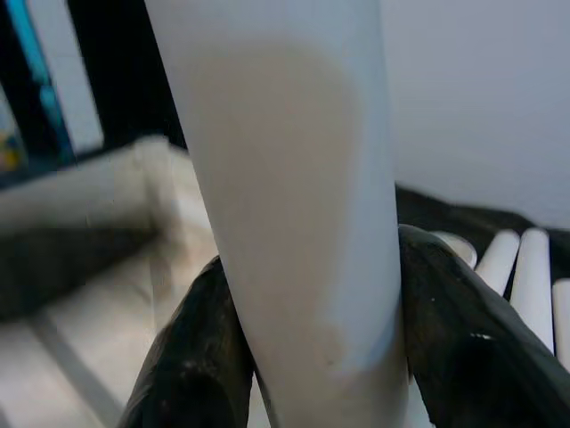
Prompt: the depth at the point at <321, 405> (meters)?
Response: About 0.068 meters.

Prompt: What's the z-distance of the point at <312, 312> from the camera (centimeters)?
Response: About 6.1 centimeters.

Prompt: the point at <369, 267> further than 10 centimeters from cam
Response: Nope.

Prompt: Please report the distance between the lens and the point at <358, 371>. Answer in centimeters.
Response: About 6.6 centimeters.

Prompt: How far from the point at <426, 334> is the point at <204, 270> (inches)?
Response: About 1.7 inches.

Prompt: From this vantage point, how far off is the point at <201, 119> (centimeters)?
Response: About 5.8 centimeters.

